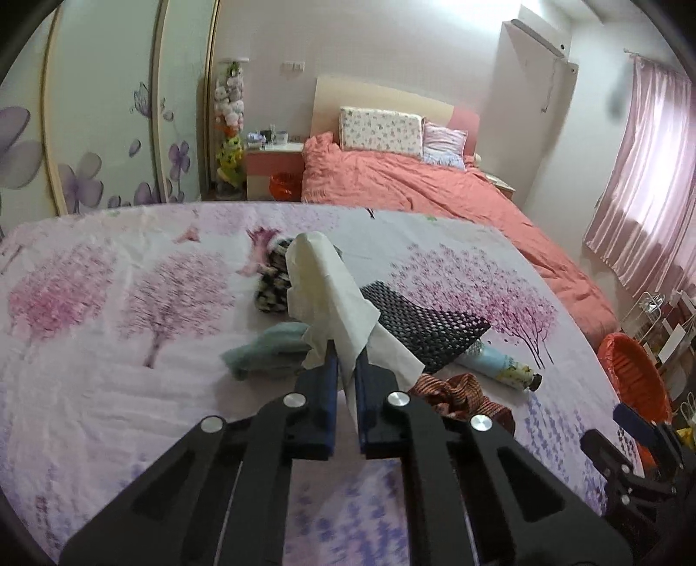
From the camera, the point at (433, 154) is more distant than the point at (434, 214) by 73cm.
Measured in 3D, the distance from the point at (433, 154) to the point at (401, 291) is 195cm.
As far as I can tell, the point at (519, 412) is 18cm from the camera.
The point at (285, 110) sits 171cm from the camera.
The z-distance from the camera to the point at (416, 124) is 175cm.
The point at (401, 291) is at a depth of 28cm.
